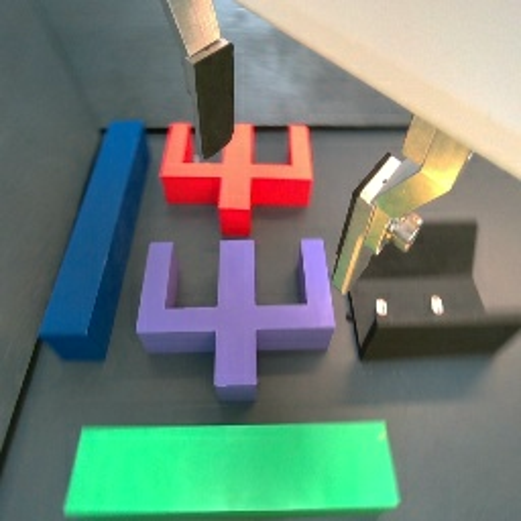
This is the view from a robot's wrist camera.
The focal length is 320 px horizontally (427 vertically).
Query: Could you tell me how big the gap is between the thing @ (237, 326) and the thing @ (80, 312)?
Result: 2.9 centimeters
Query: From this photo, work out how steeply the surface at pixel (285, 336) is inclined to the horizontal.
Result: 90°
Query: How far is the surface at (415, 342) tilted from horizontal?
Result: 90°
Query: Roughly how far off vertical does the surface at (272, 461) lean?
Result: 90°
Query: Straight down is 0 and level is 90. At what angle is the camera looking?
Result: 37°
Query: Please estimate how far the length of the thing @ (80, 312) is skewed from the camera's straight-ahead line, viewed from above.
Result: 2°
